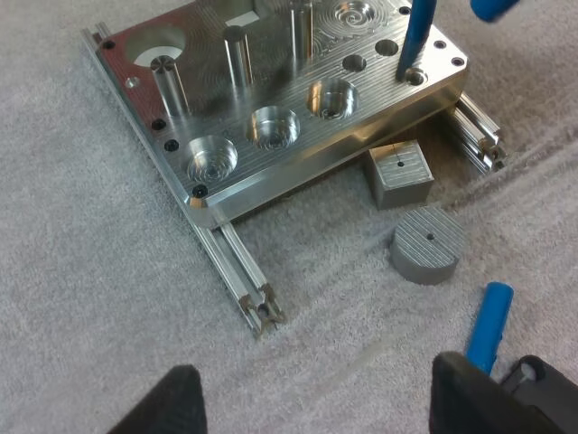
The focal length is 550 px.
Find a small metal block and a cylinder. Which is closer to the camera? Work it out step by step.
Small metal block: pixel (398, 172), depth: about 41.2 cm
Cylinder: pixel (163, 67), depth: about 36.9 cm
Compare the depths: 36.9 < 41.2
Closer to the camera: cylinder
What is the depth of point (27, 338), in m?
0.385
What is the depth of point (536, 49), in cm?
50.8
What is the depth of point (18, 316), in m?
0.393
